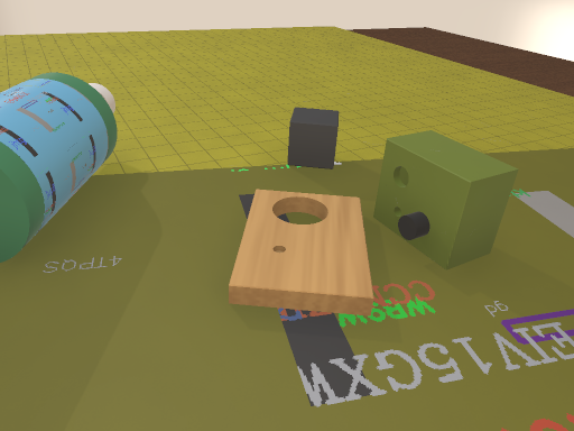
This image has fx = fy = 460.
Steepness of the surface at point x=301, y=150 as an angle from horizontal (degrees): 90
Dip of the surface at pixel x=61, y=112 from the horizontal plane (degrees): 44
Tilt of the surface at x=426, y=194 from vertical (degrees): 0
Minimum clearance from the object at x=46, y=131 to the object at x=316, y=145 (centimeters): 12
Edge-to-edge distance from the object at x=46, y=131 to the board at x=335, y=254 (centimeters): 10
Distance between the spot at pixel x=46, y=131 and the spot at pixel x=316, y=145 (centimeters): 19
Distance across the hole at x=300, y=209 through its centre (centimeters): 3
